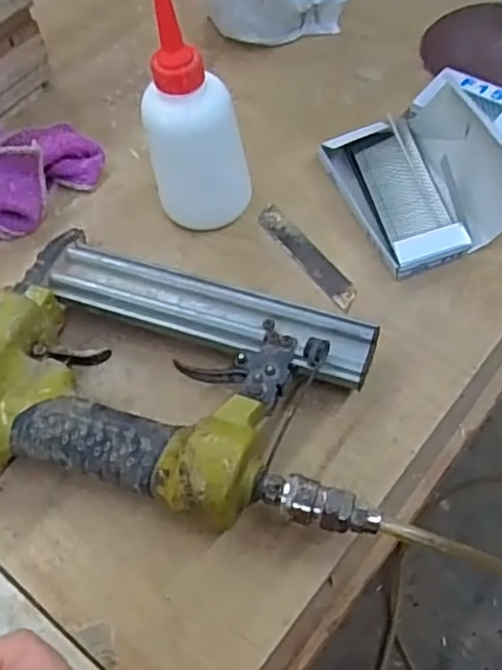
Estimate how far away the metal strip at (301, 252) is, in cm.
45.4
